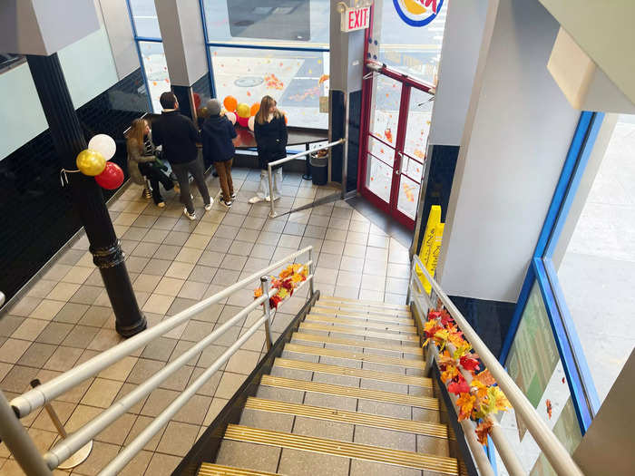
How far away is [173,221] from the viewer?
6.82 metres

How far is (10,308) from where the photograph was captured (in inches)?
206

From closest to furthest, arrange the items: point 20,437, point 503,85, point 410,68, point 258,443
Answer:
point 20,437
point 258,443
point 503,85
point 410,68

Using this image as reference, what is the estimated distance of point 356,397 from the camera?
3041mm

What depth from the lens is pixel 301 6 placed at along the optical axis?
6.75 meters

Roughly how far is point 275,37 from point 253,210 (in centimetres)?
258

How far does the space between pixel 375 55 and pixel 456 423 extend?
203 inches

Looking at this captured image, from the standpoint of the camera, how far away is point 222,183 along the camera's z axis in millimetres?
7039

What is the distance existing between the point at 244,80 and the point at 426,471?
6.61 meters

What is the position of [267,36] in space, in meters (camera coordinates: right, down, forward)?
(-0.75, -2.98, 7.16)

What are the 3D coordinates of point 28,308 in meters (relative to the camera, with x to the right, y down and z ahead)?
(-3.16, 0.77, 5.28)

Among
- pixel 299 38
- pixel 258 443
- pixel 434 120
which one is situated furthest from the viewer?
pixel 299 38

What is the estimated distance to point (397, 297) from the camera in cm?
575

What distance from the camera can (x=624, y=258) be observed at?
2514 millimetres

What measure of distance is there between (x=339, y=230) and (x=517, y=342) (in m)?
3.29

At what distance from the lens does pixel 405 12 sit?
17.6 ft

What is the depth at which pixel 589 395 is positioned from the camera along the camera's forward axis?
2537 mm

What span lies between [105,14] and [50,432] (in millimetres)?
5340

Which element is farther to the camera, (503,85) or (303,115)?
(303,115)

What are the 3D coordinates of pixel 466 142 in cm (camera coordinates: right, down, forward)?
(101, -65, 328)

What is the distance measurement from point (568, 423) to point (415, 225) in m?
3.49

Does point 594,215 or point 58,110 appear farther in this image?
point 58,110

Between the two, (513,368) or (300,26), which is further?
(300,26)
